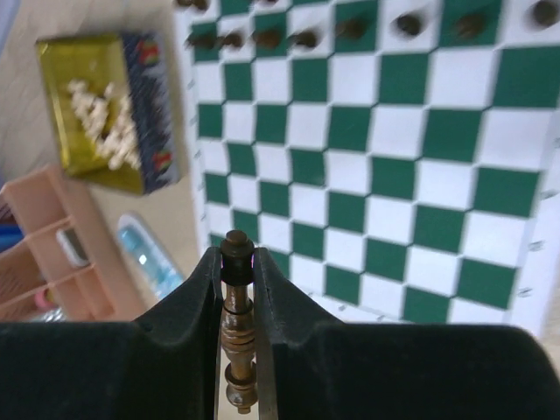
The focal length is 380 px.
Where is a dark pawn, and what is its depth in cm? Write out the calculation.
Pixel: (471, 24)
Endpoints: (456, 25), (485, 25)
Size in the image = 485 - 456 = 29 px
Physical size ~ 1.7 cm
Depth = focal length * physical size / size in the image = 380 * 1.7 / 29 = 22.3 cm
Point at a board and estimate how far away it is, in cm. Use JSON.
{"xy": [391, 146], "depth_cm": 28.9}
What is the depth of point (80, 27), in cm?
46.9
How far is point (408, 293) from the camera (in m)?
0.323
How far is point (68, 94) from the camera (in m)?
0.491
